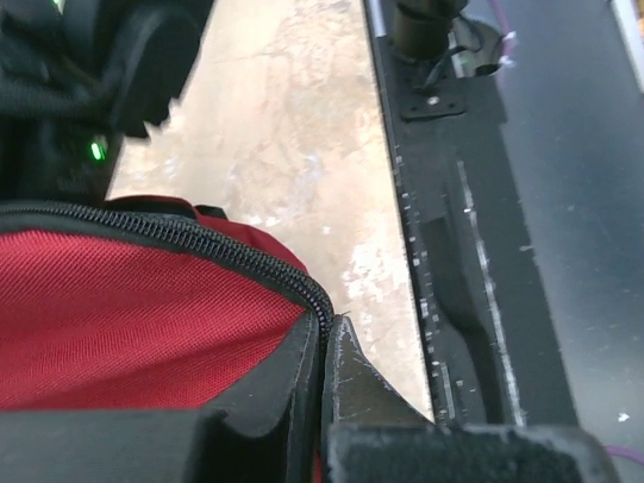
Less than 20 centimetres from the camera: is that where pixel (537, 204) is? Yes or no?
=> no
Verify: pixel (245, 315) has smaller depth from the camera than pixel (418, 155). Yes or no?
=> yes
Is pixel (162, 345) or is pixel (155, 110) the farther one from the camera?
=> pixel (155, 110)
